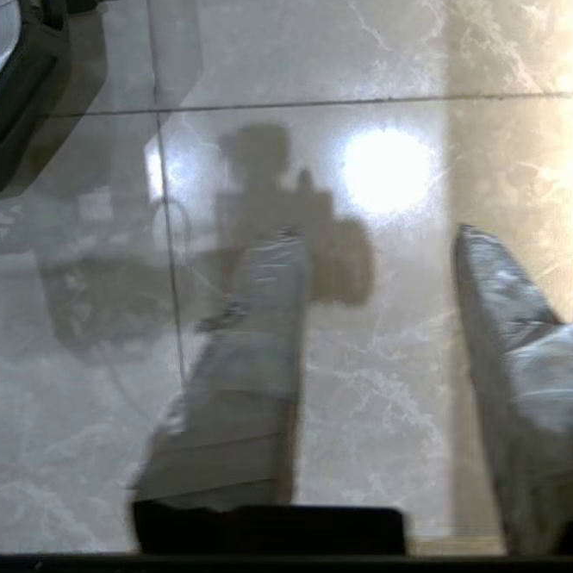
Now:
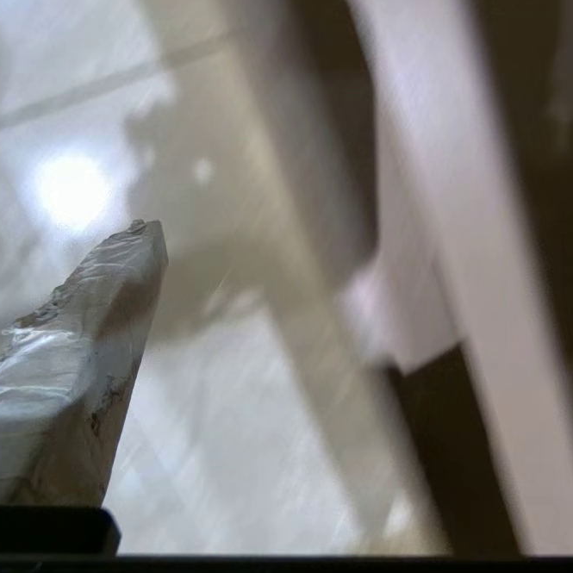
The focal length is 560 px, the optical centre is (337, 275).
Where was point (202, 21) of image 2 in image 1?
[353, 84]
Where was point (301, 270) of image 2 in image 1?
[361, 295]
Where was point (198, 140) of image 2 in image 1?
[319, 169]
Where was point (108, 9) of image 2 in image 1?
[288, 55]
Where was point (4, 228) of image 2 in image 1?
[153, 187]
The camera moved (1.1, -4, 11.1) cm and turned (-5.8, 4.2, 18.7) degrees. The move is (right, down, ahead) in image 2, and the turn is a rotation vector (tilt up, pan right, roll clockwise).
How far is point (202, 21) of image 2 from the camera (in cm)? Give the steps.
Same point in image 1: (353, 84)
Lens distortion: small
With the camera's turn undone = (353, 84) rotated by (5.8, -4.2, -18.7) degrees = (238, 30)
Parallax in x = 238 - 202 = 36 px
Pixels from centre = 238 - 337 = -99 px
Depth = (focal length * move right - pixels from centre * move ahead) / parallax = (560 * 1.1 - (-99) * 11.1) / 36 = (616 - (-1098.9)) / 36 = 1714.9 / 36 = 47.6 cm
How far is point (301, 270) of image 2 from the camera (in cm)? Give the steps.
Same point in image 1: (361, 295)
Lens distortion: small
With the camera's turn undone = (361, 295) rotated by (5.8, -4.2, -18.7) degrees = (317, 237)
Parallax in y = 237 - 270 = -33 px
Pixels from centre = 237 - 275 = -38 px
Depth = (focal length * move down - pixels from centre * move ahead) / parallax = (560 * (-4) - (-38) * 11.1) / (-33) = (-2240 - (-421.8)) / (-33) = -1818.2 / (-33) = 55.1 cm
